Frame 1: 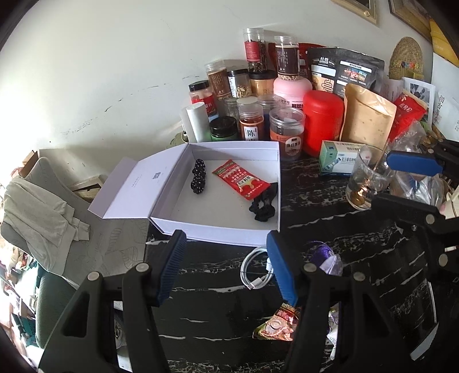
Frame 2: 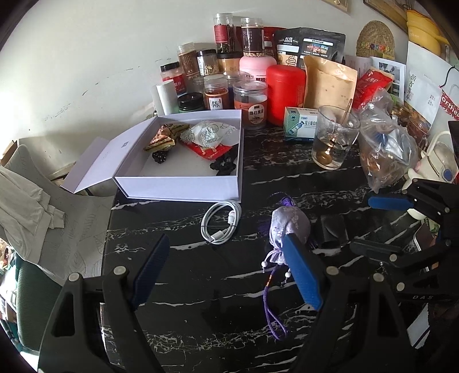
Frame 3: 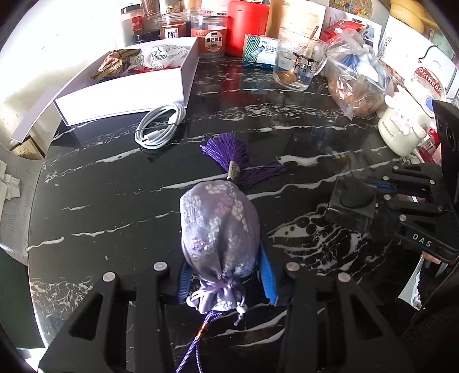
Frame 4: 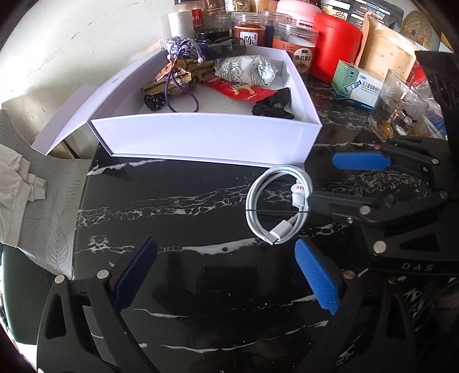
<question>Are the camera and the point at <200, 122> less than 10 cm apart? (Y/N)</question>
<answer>N</answer>
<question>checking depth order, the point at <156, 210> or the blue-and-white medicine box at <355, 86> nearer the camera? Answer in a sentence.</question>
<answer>The point at <156, 210> is nearer.</answer>
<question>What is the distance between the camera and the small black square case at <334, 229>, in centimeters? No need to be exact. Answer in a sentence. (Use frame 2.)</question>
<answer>It's about 20 cm away.</answer>
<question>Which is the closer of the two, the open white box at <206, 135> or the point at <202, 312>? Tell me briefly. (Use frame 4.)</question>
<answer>Should be the point at <202, 312>.</answer>
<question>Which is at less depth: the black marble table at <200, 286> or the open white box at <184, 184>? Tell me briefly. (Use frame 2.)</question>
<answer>Going with the black marble table.</answer>
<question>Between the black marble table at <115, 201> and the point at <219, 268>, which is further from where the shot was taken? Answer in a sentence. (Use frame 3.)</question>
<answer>The black marble table at <115, 201> is the more distant one.</answer>
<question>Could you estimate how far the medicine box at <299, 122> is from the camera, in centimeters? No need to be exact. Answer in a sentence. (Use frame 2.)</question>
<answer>That's 35 cm.</answer>
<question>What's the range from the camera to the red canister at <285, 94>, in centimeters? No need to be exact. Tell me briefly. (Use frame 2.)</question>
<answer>36 cm from the camera.</answer>
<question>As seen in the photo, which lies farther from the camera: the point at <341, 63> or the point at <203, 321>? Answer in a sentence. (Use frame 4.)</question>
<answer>The point at <341, 63> is the farther one.</answer>
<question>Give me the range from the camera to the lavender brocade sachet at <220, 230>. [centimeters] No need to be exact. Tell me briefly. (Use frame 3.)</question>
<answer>8 cm.</answer>
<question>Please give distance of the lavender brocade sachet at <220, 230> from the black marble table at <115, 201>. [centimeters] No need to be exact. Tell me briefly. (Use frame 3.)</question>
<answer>12 cm or so.</answer>
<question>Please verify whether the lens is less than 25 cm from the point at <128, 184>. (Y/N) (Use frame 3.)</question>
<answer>Y</answer>
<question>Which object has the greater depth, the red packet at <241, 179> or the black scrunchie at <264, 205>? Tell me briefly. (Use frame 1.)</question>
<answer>Farther: the red packet</answer>
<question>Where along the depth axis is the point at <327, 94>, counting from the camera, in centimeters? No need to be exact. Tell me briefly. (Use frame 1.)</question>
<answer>33 cm, roughly.</answer>
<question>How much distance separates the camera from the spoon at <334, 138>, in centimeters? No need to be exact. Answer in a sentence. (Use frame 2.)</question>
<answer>I'd say 26 cm.</answer>
